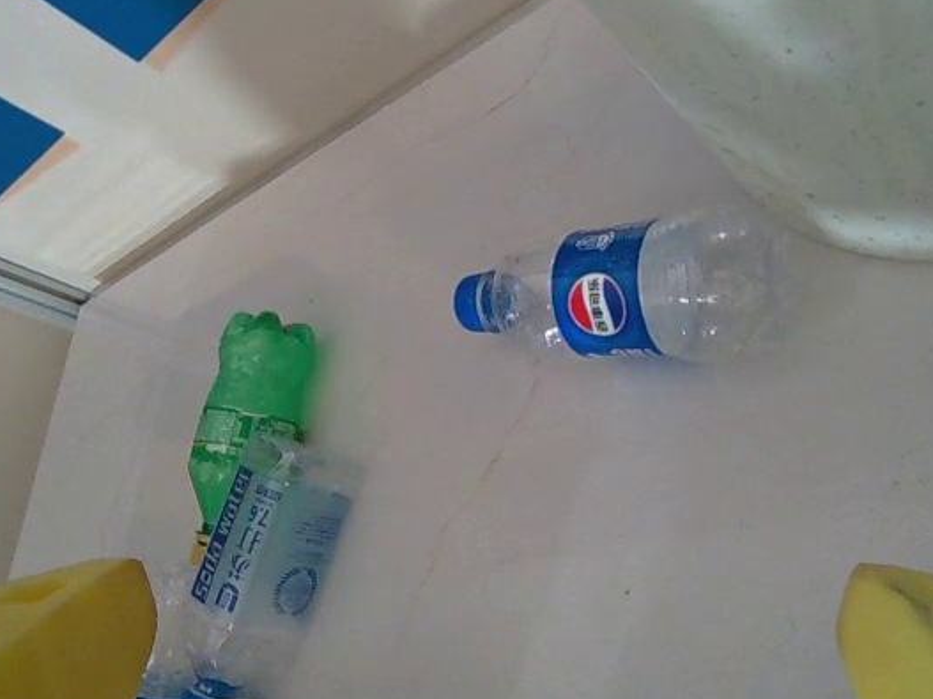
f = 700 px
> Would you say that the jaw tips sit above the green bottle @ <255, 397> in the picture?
no
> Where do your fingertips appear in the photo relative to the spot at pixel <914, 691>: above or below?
above
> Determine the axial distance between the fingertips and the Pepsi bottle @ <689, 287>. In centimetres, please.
approximately 18 centimetres
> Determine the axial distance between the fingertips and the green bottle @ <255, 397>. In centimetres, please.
approximately 30 centimetres
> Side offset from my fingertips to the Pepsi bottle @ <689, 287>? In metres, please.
0.07 metres right
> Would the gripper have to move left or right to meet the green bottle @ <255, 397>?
left
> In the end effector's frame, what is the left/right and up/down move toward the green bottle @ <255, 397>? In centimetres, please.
15 centimetres left and 15 centimetres down
